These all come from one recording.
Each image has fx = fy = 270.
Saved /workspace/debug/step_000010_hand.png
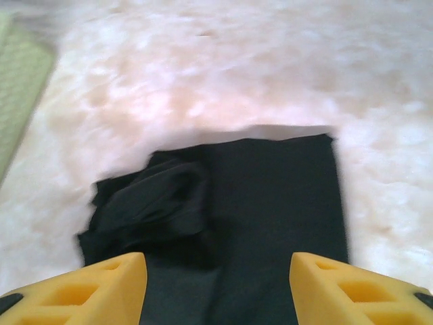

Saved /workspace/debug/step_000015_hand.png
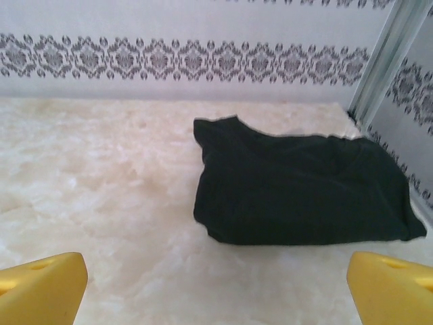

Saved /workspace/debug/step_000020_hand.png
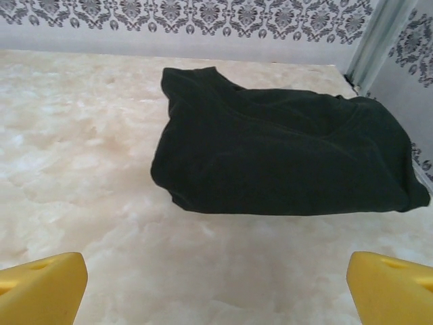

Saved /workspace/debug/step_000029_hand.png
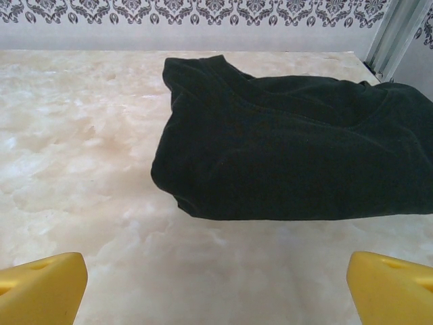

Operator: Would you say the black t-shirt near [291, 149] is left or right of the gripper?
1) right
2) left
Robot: 1
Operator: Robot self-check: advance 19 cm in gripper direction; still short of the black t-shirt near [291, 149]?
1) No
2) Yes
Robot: 1
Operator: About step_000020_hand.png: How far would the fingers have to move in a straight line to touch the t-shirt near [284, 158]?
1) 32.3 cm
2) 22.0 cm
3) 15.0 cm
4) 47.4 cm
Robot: 3
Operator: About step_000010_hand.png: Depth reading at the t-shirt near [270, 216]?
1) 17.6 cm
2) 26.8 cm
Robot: 2
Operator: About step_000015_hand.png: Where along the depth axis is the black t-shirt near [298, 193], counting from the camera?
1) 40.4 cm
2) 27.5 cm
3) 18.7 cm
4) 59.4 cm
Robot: 2
